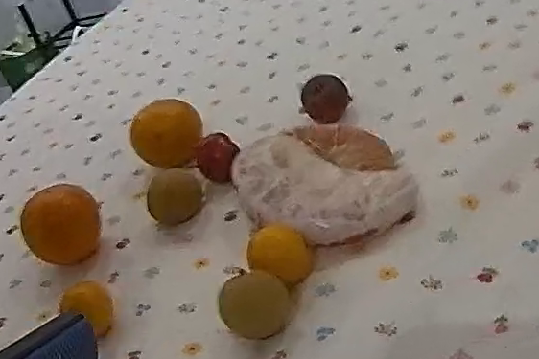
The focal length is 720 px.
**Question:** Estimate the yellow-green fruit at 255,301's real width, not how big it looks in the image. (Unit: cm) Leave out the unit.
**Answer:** 2.8

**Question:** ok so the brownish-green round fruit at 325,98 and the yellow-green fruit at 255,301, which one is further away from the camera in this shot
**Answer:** brownish-green round fruit

